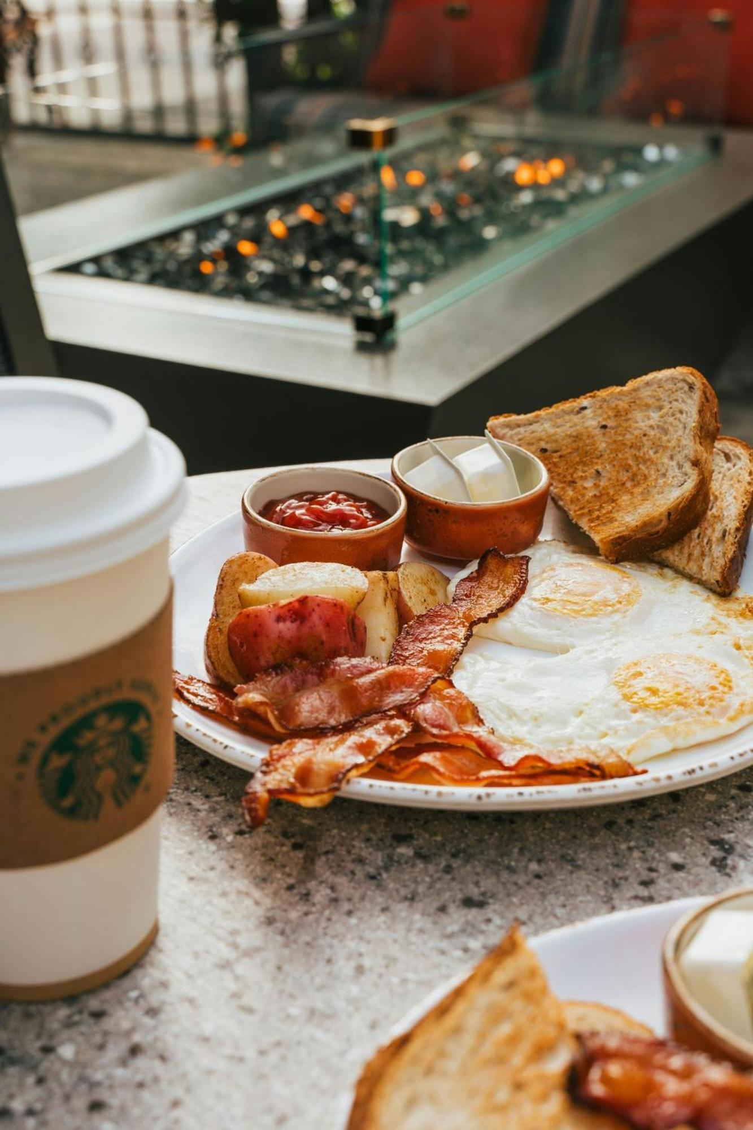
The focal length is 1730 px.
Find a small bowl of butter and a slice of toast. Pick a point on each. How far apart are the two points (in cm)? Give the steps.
Small bowl of butter: at (470, 495), depth ~ 76.0 cm
Slice of toast: at (627, 457), depth ~ 81.6 cm
Difference in the image plane ~ 8.0 cm
Depth difference = 81.6 - 76.0 = 5.6 cm
Total distance = sqrt(difference in the image plane**2 + depth difference**2) = sqrt(8.0**2 + 5.6**2) = 9.8 cm
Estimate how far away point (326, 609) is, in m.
0.636
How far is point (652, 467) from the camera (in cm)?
80.7
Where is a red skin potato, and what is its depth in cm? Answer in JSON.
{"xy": [294, 633], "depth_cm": 63.4}
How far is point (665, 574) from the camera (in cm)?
74.5
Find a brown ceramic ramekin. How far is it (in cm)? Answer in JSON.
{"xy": [325, 543], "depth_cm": 70.8}
